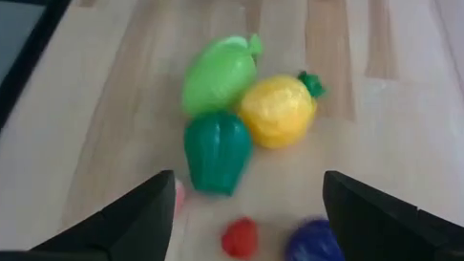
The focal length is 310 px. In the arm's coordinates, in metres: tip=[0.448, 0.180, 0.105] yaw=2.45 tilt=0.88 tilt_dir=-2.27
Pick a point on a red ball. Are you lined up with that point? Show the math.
Red ball: at (240, 238)
Where the gripper would land if lowered vertically: (243, 236)
Offset right in the picture ≈ -0.002 m
Offset up in the picture ≈ -0.002 m
Picture right, in the arm's axes = (cos(yaw), sin(yaw)) = (cos(2.45), sin(2.45)) = (-0.770, 0.638)
Picture up, in the arm's axes = (-sin(yaw), cos(yaw)) = (-0.638, -0.770)
Move = offset right × picture right + offset up × picture up = -0.002 × (-0.770, 0.638) + (-0.002) × (-0.638, -0.770) = (0.003, 0.000) m
New position = tip + move = (0.448, 0.180) + (0.003, 0.000) = (0.451, 0.180) m
Distance to move = √(0.003² + 0.000²) = 0.003 m
Lined up (within 0.02 m)? 0.003 < 0.02, so yes
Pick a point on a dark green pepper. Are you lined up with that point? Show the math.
Dark green pepper: at (218, 144)
Where the gripper would land if lowered vertically: (243, 236)
Offset right in the picture ≈ -0.016 m
Offset up in the picture ≈ 0.049 m
Picture right, in the arm's axes = (cos(yaw), sin(yaw)) = (cos(2.45), sin(2.45)) = (-0.770, 0.638)
Picture up, in the arm's axes = (-sin(yaw), cos(yaw)) = (-0.638, -0.770)
Move = offset right × picture right + offset up × picture up = -0.016 × (-0.770, 0.638) + 0.049 × (-0.638, -0.770) = (-0.019, -0.048) m
New position = tip + move = (0.448, 0.180) + (-0.019, -0.048) = (0.429, 0.132) m
Distance to move = √((-0.019)² + (-0.048)²) = 0.052 m
Lined up (within 0.02 m)? 0.052 ≥ 0.02, so no
